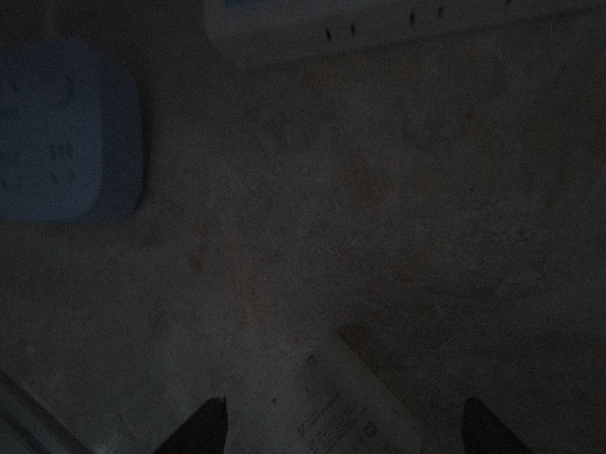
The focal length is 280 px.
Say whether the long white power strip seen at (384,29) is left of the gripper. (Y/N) N
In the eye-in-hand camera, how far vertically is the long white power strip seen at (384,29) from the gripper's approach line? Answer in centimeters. Seen from the wrist camera, the long white power strip seen at (384,29) sits off the gripper axis vertically, at 12 cm up.
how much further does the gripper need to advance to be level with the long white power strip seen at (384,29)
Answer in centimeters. Ignoring sideways offset, the long white power strip seen at (384,29) is ahead of the fingertips along the gripper's pointing direction by 12 cm.
